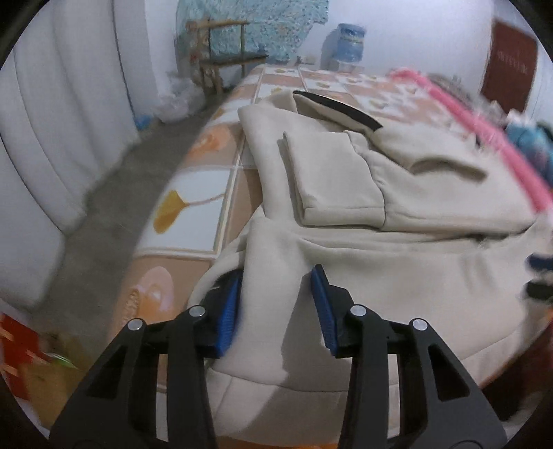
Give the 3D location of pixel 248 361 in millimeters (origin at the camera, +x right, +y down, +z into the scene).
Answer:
(-14, 68, 85)

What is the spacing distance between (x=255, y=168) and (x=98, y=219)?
1.024m

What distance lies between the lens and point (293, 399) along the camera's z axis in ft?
0.240

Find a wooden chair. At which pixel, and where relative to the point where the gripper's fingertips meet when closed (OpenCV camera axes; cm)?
(224, 58), offset (-36.6, -113.2, 97.8)

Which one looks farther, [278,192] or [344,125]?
[344,125]

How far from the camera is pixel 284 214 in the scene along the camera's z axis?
0.146m

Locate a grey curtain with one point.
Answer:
(68,131)

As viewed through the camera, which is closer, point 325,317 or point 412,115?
point 325,317

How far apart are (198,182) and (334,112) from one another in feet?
0.562

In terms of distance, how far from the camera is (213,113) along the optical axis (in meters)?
1.367

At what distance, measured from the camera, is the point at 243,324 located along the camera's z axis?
9.3 cm

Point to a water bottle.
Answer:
(349, 41)

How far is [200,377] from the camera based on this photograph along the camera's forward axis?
0.151 ft

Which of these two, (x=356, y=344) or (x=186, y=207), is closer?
(x=356, y=344)

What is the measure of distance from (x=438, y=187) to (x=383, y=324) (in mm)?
187

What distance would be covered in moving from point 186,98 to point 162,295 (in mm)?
1603

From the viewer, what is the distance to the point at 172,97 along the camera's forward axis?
1261mm

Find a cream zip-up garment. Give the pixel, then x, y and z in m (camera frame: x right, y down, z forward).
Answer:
[397, 262], at (0.080, 0.028, 0.124)

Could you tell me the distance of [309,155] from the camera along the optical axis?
6.75 inches

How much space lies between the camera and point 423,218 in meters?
0.141

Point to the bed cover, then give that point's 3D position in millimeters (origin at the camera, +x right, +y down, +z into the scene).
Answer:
[193,193], at (-75, -24, 178)

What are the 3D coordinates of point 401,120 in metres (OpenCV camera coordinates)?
(0.230, -0.186, 0.316)
